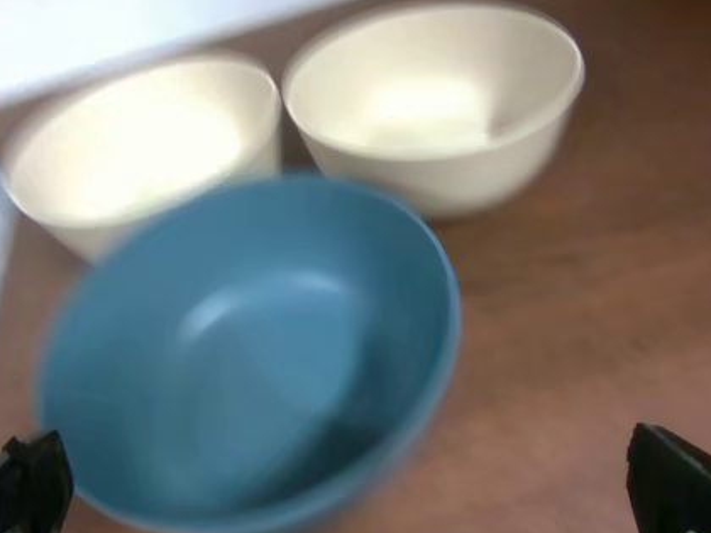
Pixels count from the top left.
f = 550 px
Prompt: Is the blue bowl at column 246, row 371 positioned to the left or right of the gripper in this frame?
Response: Left.

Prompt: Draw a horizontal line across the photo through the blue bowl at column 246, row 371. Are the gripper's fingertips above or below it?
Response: Below.

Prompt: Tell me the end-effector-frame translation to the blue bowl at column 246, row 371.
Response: Left 0.045 m, down 0.094 m, forward 0.155 m.

